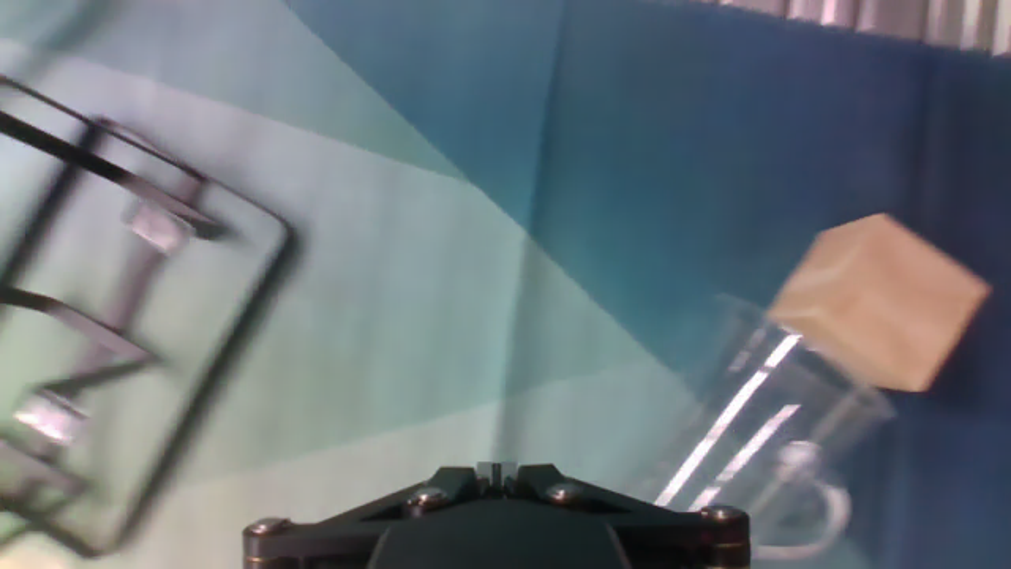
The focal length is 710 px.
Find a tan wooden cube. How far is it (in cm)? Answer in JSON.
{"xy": [879, 297], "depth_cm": 32.3}
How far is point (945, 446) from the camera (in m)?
0.38
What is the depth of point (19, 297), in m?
0.35
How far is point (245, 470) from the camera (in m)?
0.38
